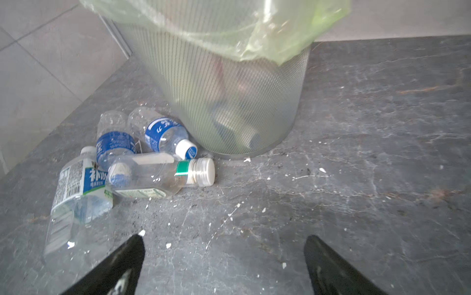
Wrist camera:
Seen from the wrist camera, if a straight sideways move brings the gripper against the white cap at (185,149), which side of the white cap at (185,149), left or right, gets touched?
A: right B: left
A
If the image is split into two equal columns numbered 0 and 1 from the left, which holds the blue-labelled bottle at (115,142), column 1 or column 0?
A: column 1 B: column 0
B
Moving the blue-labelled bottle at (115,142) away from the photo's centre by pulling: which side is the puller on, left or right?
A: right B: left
B
